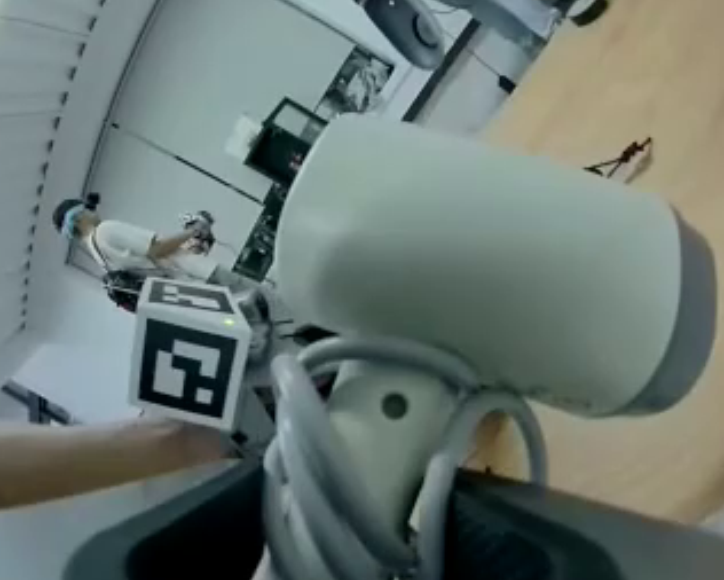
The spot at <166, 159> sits 278.4 centimetres from the camera.
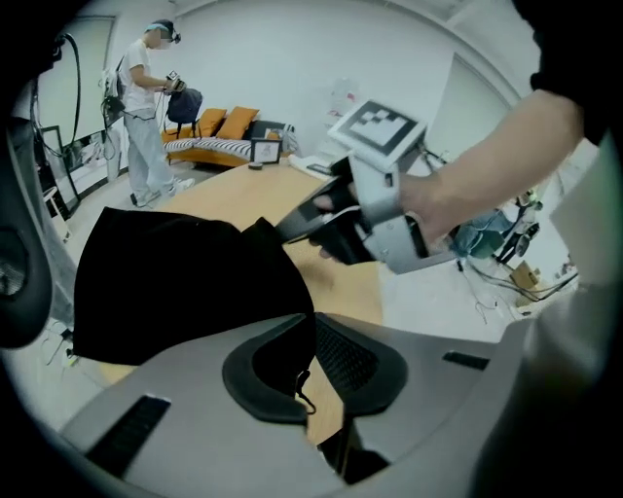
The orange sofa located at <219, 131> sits 132.8 centimetres from the camera.
